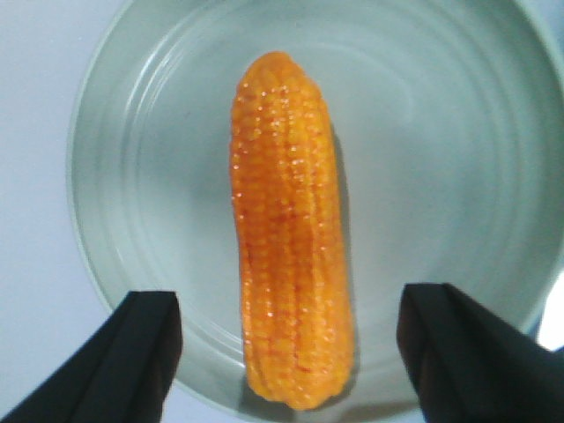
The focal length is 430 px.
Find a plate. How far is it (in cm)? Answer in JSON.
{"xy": [458, 159], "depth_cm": 16.7}
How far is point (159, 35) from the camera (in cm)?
18.4
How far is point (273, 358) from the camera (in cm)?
15.8
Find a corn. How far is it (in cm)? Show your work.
Location: (291, 238)
Opposite edges: (237, 235), (341, 227)
Size in the image = sqrt((341 - 237)^2 + (235 - 227)^2) = 104 px
True size: about 3.8 cm
Distance = focal length * true size / size in the image = 430 * 3.8 / 104 = 15.7 cm
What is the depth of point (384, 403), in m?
0.170
